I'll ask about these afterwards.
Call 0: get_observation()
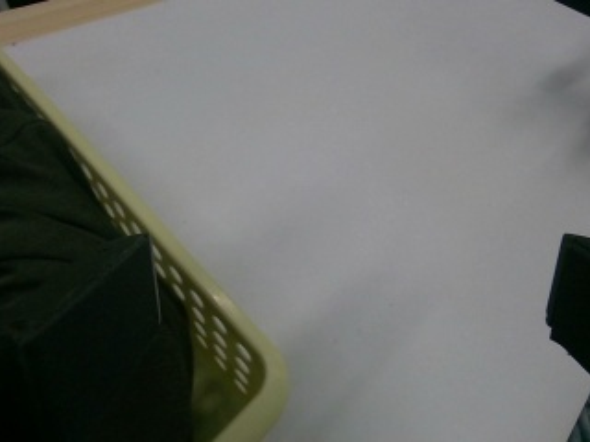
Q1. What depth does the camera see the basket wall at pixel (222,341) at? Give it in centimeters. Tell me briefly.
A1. I'd say 18 cm.

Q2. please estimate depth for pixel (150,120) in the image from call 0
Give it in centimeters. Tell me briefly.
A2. Close to 34 cm.

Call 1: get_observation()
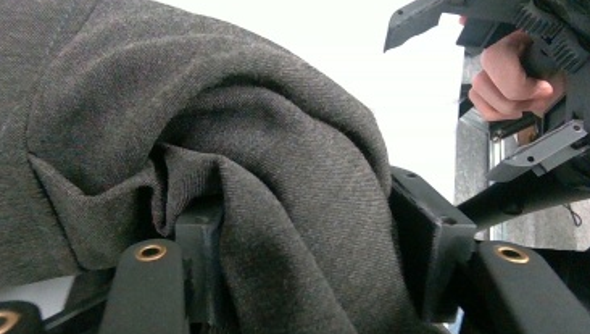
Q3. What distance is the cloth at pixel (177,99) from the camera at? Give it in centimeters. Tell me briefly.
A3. It's roughly 8 cm from the lens.

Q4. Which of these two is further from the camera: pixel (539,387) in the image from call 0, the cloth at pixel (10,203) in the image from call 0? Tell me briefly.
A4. Pixel (539,387) in the image from call 0 is deeper.

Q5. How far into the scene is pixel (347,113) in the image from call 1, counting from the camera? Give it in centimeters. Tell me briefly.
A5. About 8 cm.

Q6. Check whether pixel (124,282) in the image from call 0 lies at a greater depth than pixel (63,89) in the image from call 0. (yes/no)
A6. no

